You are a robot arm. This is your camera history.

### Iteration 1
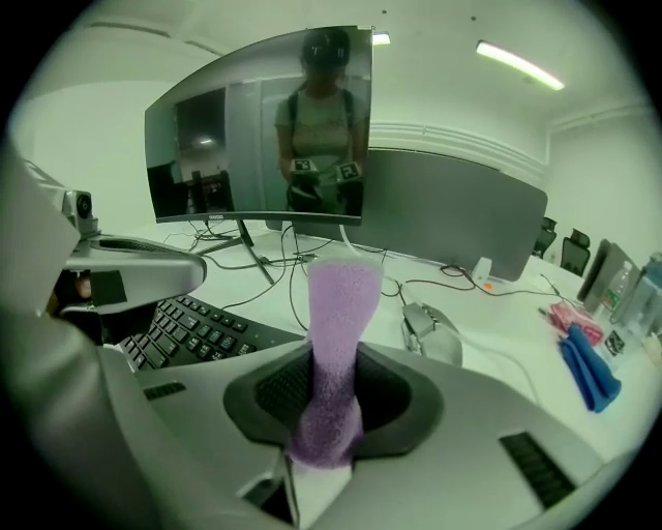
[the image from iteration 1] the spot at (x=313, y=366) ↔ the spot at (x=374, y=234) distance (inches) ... 13.7

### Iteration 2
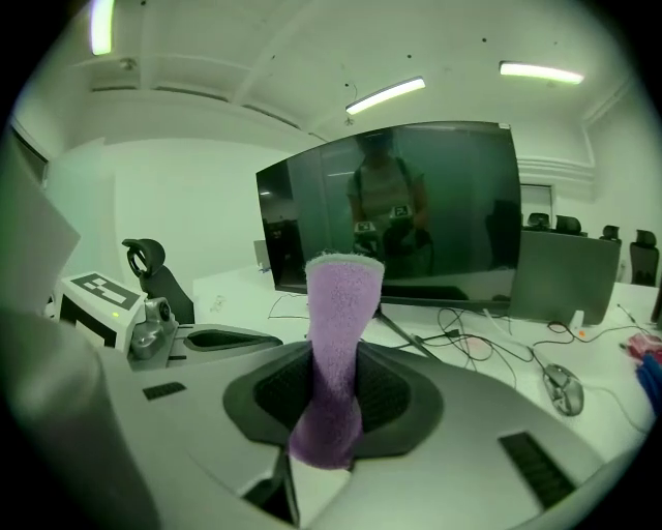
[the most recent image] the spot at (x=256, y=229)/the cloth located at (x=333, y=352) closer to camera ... cloth located at (x=333, y=352)
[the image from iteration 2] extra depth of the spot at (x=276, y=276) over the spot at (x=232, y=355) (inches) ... 14.3
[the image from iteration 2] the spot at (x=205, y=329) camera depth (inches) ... 4.8
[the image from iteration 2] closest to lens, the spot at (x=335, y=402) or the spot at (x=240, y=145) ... spot at (x=335, y=402)
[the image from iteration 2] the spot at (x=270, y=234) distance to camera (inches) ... 16.8
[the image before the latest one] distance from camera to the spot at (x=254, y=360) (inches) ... 2.7
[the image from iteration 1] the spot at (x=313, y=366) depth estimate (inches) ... 3.8
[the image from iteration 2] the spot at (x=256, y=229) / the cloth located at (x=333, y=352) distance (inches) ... 94.7
